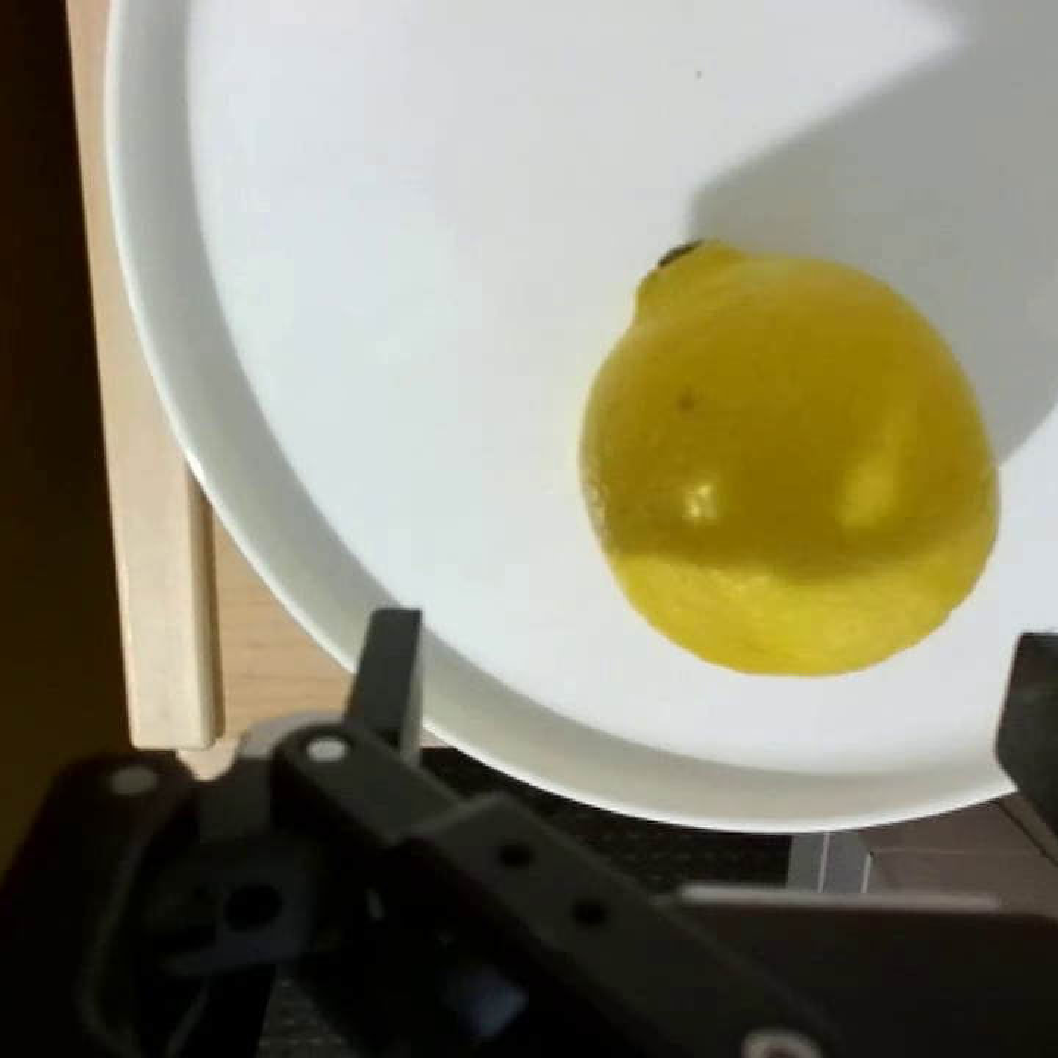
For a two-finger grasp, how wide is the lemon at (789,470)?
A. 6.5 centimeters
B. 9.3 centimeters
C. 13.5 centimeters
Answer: A
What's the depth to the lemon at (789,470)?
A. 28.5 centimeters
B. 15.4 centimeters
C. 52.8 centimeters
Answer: B
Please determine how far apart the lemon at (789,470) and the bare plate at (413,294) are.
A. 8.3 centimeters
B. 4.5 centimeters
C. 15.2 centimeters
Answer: A
